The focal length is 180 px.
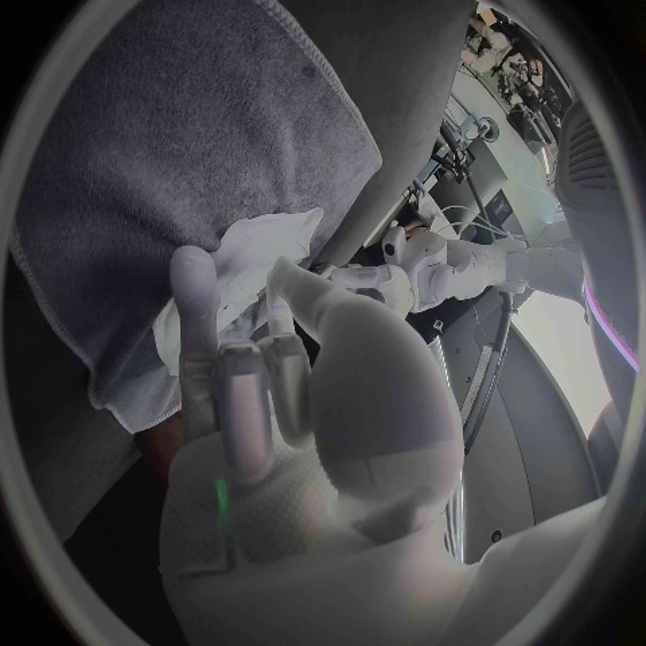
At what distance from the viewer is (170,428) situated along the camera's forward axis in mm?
174

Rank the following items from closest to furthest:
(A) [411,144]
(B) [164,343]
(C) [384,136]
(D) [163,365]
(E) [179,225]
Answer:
(E) [179,225], (B) [164,343], (D) [163,365], (C) [384,136], (A) [411,144]

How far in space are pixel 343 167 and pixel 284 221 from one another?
77 mm

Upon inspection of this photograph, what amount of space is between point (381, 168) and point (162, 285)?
301 mm

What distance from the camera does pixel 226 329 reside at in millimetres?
205

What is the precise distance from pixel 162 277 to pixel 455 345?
2792mm

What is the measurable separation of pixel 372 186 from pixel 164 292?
30.8cm

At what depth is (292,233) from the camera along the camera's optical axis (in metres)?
0.175

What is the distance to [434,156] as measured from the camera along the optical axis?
1.818ft

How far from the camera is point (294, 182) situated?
4.72 inches

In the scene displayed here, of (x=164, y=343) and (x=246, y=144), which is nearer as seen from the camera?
(x=246, y=144)

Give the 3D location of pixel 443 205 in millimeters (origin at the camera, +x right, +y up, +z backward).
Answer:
(896, 677, -1016)

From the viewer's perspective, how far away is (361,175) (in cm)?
19.8

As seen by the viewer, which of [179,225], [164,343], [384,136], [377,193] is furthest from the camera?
[377,193]

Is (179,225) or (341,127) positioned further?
(341,127)

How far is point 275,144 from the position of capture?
8.0cm

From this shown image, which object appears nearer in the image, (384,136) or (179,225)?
(179,225)

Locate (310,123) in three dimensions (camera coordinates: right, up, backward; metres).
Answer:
(-0.005, 0.099, -0.086)

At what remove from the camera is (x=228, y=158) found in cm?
6.7

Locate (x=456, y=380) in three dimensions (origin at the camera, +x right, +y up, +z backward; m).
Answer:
(1.655, -0.552, -1.757)

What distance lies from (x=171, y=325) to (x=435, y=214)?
154.8 centimetres

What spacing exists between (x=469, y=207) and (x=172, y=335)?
1499 millimetres

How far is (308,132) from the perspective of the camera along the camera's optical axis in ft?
0.300
